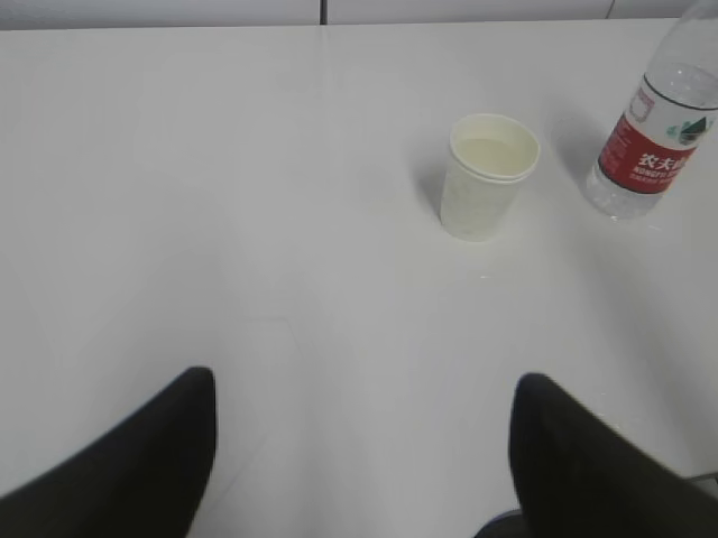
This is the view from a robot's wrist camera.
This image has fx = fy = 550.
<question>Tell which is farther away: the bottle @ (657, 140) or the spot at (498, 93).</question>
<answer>the spot at (498, 93)</answer>
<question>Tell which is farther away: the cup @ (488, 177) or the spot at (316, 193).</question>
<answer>the spot at (316, 193)</answer>
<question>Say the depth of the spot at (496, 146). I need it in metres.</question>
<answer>around 0.434 metres</answer>
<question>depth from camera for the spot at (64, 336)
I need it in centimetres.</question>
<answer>around 39.4 centimetres</answer>
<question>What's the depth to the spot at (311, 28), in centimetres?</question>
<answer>around 68.3 centimetres</answer>
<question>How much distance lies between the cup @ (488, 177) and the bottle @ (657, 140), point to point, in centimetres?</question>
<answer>around 13.8 centimetres</answer>
